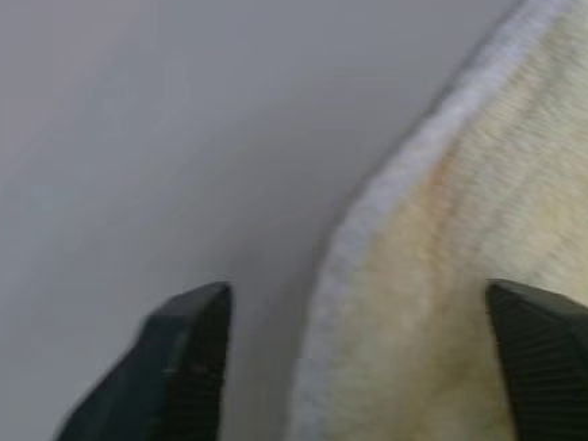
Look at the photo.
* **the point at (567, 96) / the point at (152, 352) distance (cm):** 10.0
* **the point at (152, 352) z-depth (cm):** 7.1
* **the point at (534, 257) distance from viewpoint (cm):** 10.6
